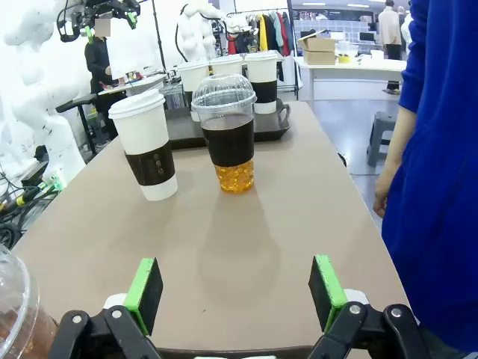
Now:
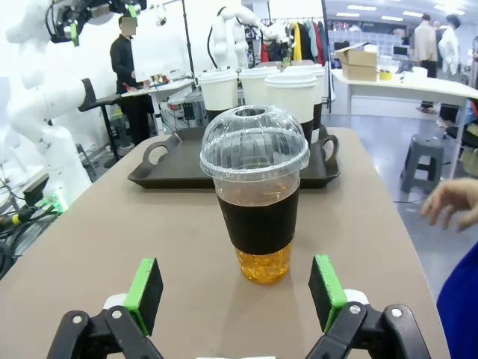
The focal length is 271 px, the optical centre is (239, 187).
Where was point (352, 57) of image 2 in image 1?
[312, 44]
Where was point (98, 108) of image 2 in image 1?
[75, 109]
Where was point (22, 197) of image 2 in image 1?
[20, 186]
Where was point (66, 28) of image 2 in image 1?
[81, 30]
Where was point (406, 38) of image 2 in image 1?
[373, 24]
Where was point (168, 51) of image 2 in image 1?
[140, 49]
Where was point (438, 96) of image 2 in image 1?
[394, 75]
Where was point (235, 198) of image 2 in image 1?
[213, 125]
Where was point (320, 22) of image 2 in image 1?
[284, 13]
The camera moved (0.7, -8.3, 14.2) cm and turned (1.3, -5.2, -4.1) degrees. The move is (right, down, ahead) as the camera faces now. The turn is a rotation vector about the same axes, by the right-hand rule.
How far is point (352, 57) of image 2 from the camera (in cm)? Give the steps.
In image 1: (312, 44)
Lens distortion: too large to triangulate
Depth by eye ≈ 133.8 cm
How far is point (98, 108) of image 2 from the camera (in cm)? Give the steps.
In image 1: (75, 109)
Lens distortion: too large to triangulate
Depth by eye ≈ 311.9 cm
